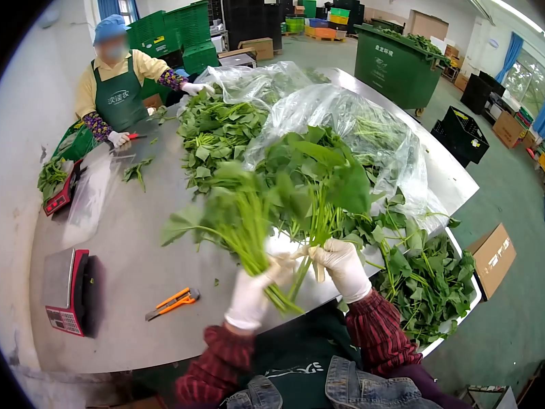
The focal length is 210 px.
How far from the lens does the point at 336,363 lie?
0.866ft

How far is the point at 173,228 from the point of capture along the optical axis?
318 mm

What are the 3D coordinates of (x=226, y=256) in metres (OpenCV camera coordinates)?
(-0.130, 0.144, 0.562)

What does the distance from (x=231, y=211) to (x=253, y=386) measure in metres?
0.300

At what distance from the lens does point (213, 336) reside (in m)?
0.302

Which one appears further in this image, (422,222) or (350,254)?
(422,222)

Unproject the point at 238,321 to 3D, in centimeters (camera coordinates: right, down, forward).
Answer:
(-5.8, 18.7, 29.6)

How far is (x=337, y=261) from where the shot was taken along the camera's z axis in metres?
0.312

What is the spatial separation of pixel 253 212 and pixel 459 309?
0.829 metres

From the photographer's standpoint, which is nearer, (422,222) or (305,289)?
(305,289)

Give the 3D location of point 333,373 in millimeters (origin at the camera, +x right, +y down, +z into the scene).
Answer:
(88, 263, 236)

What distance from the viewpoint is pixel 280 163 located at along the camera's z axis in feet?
2.095

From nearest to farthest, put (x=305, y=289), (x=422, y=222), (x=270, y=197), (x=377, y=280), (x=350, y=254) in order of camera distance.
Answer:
(x=350, y=254) → (x=270, y=197) → (x=305, y=289) → (x=422, y=222) → (x=377, y=280)

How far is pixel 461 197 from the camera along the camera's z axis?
623 mm

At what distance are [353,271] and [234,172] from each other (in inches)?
10.59

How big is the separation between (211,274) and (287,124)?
1.802 feet

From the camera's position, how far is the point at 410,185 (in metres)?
0.603

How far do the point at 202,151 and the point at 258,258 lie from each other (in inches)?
17.59

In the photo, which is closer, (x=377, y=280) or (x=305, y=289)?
(x=305, y=289)

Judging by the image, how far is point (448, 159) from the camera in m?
0.734

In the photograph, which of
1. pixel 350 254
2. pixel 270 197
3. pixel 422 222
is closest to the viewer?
pixel 350 254

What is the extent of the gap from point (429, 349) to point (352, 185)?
68.3cm

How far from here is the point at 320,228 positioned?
30.0cm
